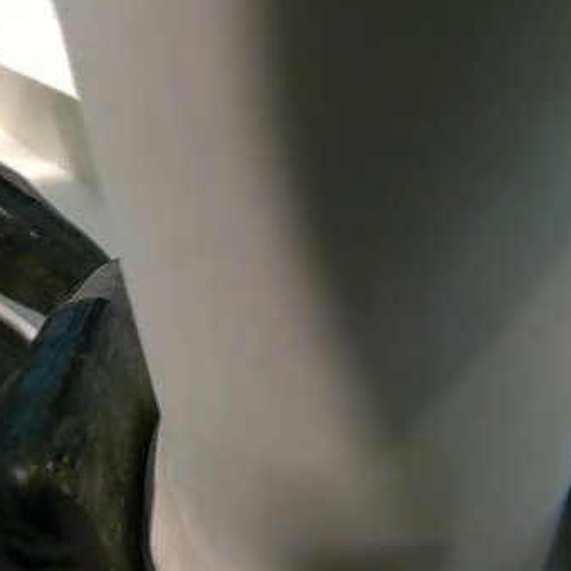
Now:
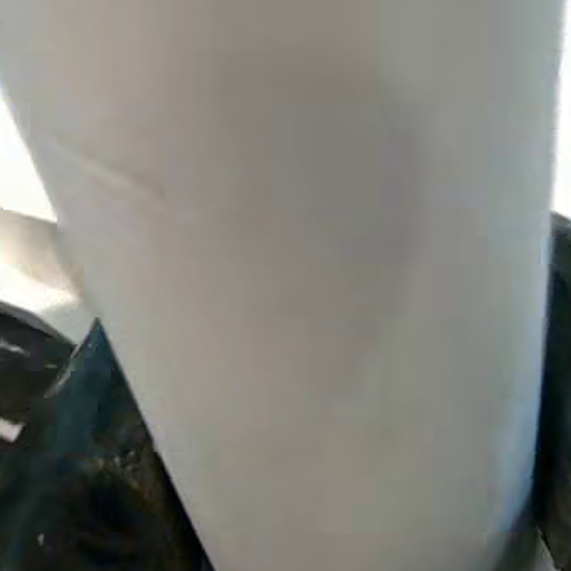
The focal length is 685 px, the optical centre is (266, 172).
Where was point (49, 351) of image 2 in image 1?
[33, 219]
